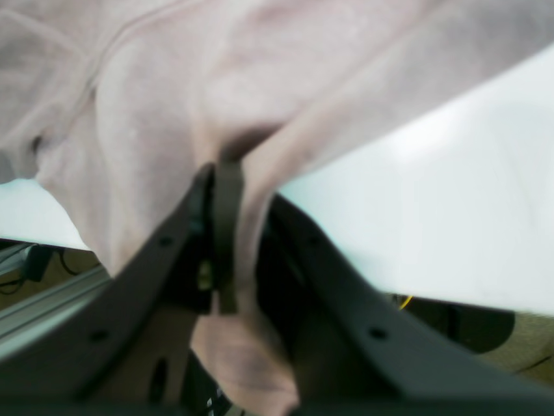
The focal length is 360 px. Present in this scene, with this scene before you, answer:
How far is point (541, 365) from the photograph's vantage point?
33.49 inches

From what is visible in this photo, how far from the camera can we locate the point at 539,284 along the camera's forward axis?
98mm

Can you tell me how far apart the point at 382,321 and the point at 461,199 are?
58mm

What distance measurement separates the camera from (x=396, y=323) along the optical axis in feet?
0.206

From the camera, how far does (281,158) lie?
0.337 feet

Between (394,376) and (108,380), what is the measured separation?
0.133 feet

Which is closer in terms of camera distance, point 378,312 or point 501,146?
point 378,312

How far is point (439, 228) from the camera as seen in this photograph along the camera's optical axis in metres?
0.108

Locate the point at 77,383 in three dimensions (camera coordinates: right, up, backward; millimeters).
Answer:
(-27, -23, -45)

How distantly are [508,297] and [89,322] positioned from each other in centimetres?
10.3

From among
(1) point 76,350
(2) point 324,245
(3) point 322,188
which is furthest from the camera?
(3) point 322,188

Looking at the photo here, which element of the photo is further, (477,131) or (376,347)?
(477,131)

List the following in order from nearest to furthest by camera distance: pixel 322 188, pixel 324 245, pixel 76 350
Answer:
pixel 76 350 < pixel 324 245 < pixel 322 188

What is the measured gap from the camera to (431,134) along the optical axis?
0.104 m

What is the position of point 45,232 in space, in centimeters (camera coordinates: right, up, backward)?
(-14.3, -1.5, -20.5)

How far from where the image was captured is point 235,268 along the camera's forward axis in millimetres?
97

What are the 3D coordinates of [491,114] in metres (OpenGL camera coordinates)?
(0.056, 0.025, -0.100)

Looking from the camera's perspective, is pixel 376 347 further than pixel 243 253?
No

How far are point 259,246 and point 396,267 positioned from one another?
0.147 ft

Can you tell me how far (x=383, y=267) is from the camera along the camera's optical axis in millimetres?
116

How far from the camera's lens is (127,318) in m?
0.058

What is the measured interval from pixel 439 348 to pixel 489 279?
56mm

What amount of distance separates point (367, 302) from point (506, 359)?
1020 millimetres
